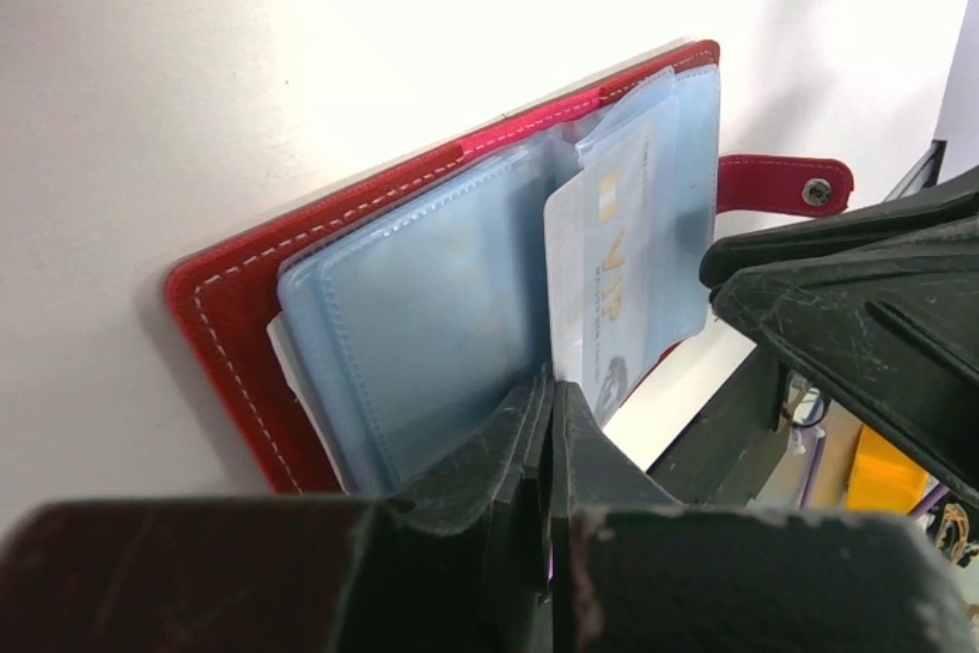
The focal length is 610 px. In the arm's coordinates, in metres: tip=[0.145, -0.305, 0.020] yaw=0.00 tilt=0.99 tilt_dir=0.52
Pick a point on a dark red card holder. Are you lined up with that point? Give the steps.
Dark red card holder: at (220, 290)
Spot straight below the gripper: (511, 371)
Offset right in the picture ≈ -0.064 m
Offset up in the picture ≈ 0.045 m
Picture right, in the arm's axes = (cos(yaw), sin(yaw)) = (cos(0.00), sin(0.00)) = (1.000, 0.000)
Picture up, in the arm's axes = (-sin(yaw), cos(yaw)) = (0.000, 1.000)
Move = offset right × picture right + offset up × picture up = -0.064 × (1.000, 0.000) + 0.045 × (0.000, 1.000) = (-0.064, 0.045) m
New position = tip + move = (0.145, -0.305) + (-0.064, 0.045) = (0.081, -0.260) m
Distance to move = √((-0.064)² + 0.045²) = 0.078 m
Lined up (within 0.02 m)? 0.078 ≥ 0.02, so no
